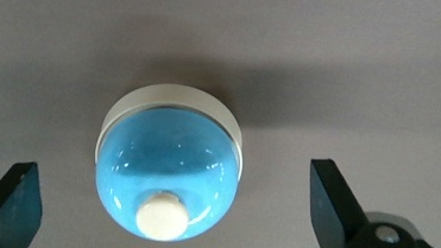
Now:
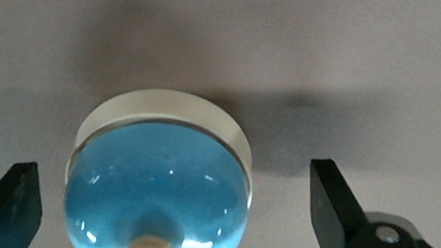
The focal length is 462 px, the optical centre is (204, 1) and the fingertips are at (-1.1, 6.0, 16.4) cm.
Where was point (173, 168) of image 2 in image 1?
[181, 143]
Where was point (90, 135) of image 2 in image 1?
[116, 119]
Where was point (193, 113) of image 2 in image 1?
[196, 101]
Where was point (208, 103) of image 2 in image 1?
[208, 95]
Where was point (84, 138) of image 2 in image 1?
[110, 122]
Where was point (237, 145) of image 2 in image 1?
[229, 125]
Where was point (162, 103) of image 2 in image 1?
[172, 94]
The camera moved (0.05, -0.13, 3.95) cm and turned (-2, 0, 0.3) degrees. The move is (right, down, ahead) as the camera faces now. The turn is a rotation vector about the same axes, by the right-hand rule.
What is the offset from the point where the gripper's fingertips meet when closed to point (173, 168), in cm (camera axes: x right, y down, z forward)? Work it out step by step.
In image 1: (181, 143)
Lens distortion: small
Without the rotation = (181, 143) rotated by (2, 0, -0.3) degrees = (182, 126)
Disparity in y = 126 - 168 = -42 px
Pixels from centre = 126 - 1 = 125 px
Depth = (focal length · move down - pixels from centre · move ahead) / disparity = (462 · (-0.13) - 125 · 3.95) / (-42) = (-60.06 - 493.75) / (-42) = -553.81 / (-42) = 13.2 cm
Right of the camera = (x - centre x) · depth / focal length = (173 - 204) · 13.2 / 462 = -0.9 cm
Down from the camera = (y - centre y) · depth / focal length = (168 - 1) · 13.2 / 462 = 4.8 cm
From the fingertips = (right, down, depth) - fingertips = (-0.9, 4.8, 13.2) - (-1.1, 6.0, 16.4) = (0.2, -1.2, -3.2) cm
Would the fingertips close on that exact spot? maybe
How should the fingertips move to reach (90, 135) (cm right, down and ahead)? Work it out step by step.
In image 1: (116, 119)
Lens distortion: small
Without the rotation = (116, 119) rotated by (2, 0, -0.3) degrees = (117, 102)
Disparity in y = 102 - 135 = -33 px
Pixels from centre = 102 - 1 = 101 px
Depth = (focal length · move down - pixels from centre · move ahead) / disparity = (462 · (-0.13) - 101 · 3.95) / (-33) = (-60.06 - 398.95) / (-33) = -459.01 / (-33) = 13.9 cm
Right of the camera = (x - centre x) · depth / focal length = (90 - 204) · 13.9 / 462 = -3.4 cm
Down from the camera = (y - centre y) · depth / focal length = (135 - 1) · 13.9 / 462 = 4.0 cm
From the fingertips = (right, down, depth) - fingertips = (-3.4, 4.0, 13.9) - (-1.1, 6.0, 16.4) = (-2.3, -2.0, -2.5) cm
Would the fingertips close on that exact spot? no
